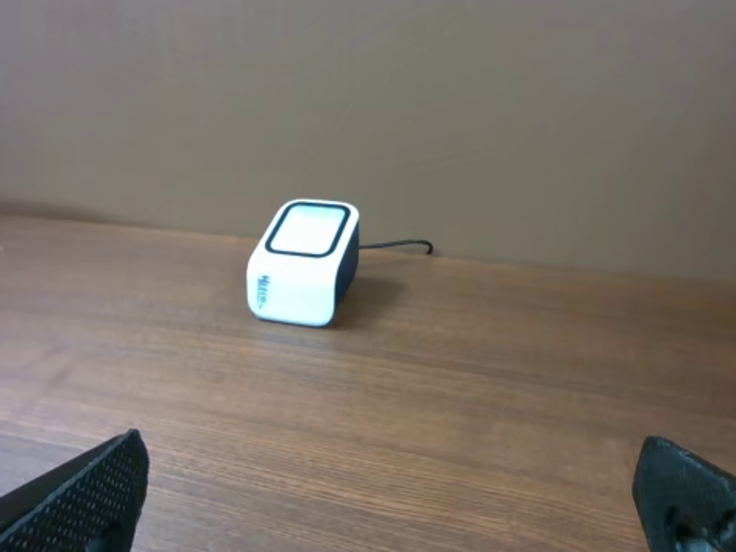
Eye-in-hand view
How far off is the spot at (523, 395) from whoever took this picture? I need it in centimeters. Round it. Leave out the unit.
39
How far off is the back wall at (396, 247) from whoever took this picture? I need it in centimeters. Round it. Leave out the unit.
65
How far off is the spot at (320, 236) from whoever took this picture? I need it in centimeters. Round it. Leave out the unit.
50
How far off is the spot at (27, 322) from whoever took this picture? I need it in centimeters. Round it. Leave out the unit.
51
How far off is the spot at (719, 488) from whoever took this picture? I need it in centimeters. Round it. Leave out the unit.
7
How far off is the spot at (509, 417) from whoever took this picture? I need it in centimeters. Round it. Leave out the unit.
37
